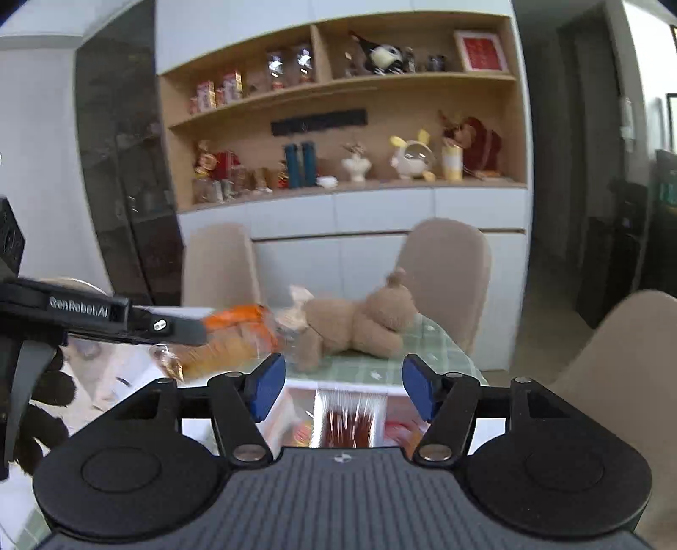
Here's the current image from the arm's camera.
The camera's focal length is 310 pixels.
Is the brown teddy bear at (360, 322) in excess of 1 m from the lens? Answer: No
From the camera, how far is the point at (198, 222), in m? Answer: 1.43 m
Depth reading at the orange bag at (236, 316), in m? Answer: 0.59 m
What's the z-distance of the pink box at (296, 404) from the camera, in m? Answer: 0.41 m
